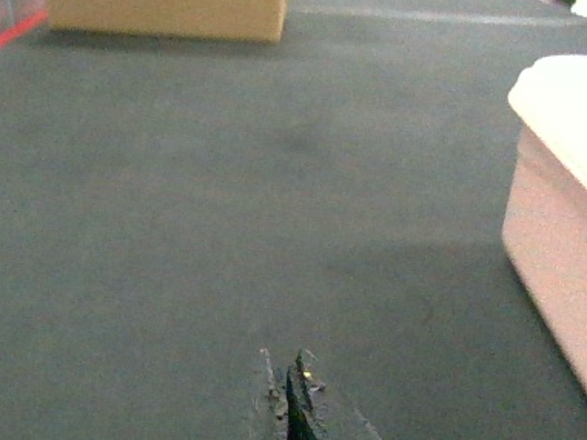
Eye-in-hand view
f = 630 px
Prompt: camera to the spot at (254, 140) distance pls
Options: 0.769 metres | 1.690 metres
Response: 0.769 metres

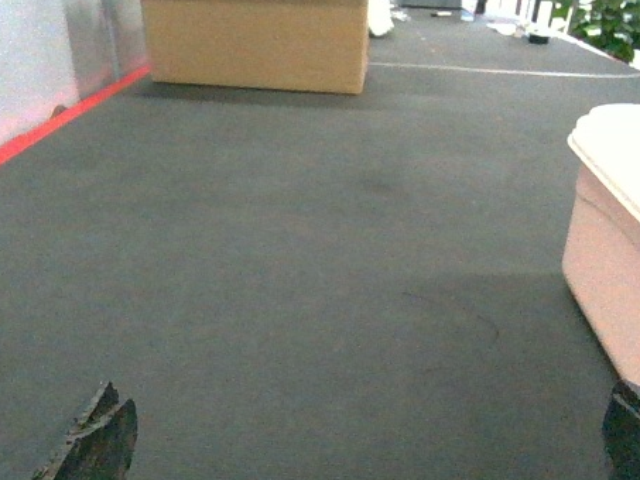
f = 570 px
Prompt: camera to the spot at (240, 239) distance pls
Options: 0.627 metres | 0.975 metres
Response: 0.627 metres

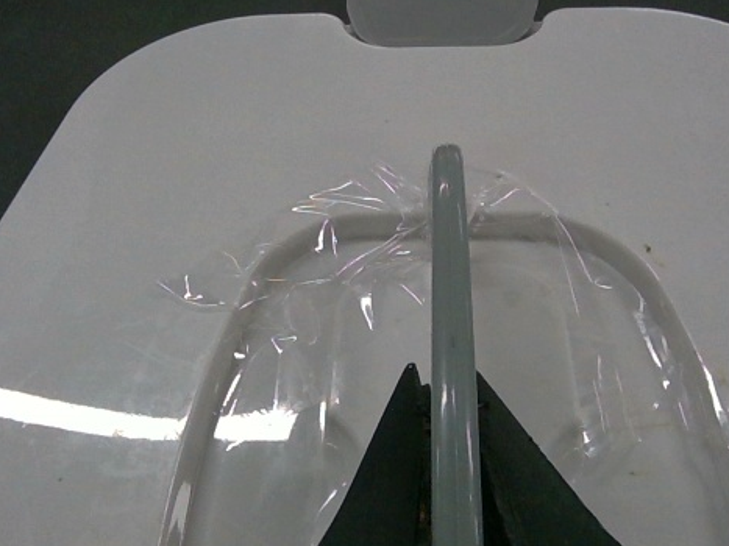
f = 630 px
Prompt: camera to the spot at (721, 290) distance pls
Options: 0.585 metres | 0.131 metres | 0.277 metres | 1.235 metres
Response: 0.131 metres

